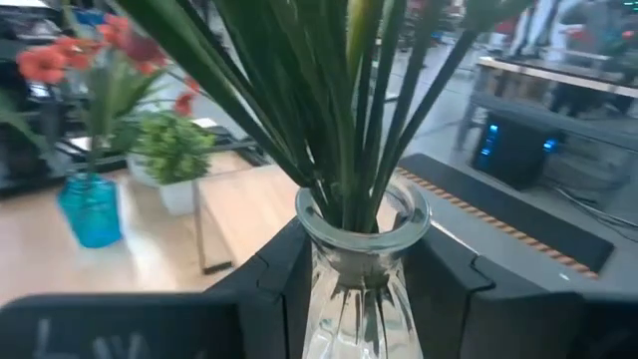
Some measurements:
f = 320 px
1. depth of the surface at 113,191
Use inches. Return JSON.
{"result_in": 17.6}
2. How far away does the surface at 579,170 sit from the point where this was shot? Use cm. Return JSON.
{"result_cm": 274.9}
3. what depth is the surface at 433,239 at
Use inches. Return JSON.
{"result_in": 3.3}
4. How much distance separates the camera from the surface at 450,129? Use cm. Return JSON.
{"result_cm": 325.9}
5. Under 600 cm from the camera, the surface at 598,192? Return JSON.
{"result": true}
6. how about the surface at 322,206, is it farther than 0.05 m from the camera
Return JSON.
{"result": true}
